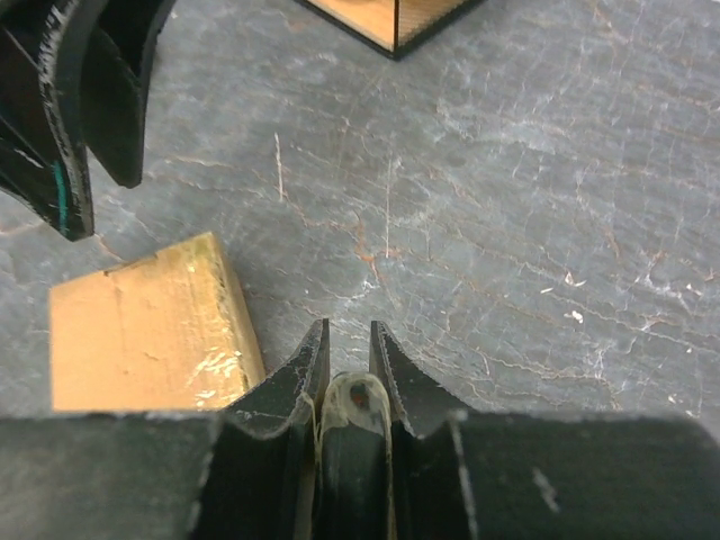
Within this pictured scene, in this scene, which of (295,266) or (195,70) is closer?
(295,266)

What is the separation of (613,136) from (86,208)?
1.147 feet

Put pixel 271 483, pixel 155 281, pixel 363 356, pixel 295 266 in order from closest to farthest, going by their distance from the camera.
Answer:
1. pixel 271 483
2. pixel 155 281
3. pixel 363 356
4. pixel 295 266

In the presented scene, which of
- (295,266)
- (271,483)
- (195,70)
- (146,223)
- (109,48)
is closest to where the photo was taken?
(271,483)

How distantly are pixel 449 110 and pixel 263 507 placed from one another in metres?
0.34

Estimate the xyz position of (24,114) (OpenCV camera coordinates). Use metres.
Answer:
(-0.123, -0.058, 0.160)

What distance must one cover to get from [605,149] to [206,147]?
0.30 m

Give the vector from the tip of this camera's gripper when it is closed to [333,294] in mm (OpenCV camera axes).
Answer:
(-14, -6, 133)

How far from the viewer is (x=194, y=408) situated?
0.21 m

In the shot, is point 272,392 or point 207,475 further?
point 272,392

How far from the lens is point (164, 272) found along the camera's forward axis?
0.24 meters

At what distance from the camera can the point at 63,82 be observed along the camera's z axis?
0.15 m

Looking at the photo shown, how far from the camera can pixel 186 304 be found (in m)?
0.23

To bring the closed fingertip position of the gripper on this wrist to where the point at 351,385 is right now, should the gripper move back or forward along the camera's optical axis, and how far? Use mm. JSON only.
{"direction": "back", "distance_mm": 53}

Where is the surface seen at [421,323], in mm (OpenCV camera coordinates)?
(39, 32, 270)

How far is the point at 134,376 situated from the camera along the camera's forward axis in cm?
21.4

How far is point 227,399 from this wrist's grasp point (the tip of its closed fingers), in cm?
9.0

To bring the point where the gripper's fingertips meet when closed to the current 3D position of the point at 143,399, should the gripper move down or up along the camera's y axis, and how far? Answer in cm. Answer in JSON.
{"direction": "down", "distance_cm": 4.1}

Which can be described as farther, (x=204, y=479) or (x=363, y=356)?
(x=363, y=356)

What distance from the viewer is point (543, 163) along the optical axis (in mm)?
321

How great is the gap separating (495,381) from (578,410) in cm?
4.7

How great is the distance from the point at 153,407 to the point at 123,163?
12.9 centimetres

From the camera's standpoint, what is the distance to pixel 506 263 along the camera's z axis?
28.5 centimetres

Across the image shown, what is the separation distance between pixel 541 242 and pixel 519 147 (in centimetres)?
8.3

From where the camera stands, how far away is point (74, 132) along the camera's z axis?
16.7 cm

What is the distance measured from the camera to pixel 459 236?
0.974ft

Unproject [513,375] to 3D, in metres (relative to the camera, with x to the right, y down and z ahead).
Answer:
(0.090, 0.060, 0.253)
